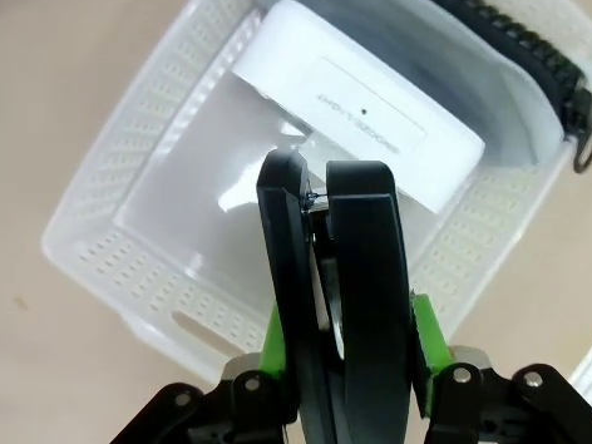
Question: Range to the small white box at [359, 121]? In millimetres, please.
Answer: 219 millimetres.

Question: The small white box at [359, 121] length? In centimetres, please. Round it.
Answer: 13 centimetres.

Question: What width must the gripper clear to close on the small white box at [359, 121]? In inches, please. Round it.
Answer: 2 inches.

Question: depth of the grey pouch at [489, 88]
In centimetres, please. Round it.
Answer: 22 centimetres.

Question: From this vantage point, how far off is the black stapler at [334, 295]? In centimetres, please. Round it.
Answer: 13 centimetres.

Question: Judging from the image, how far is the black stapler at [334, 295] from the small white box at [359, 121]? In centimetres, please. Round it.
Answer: 11 centimetres.

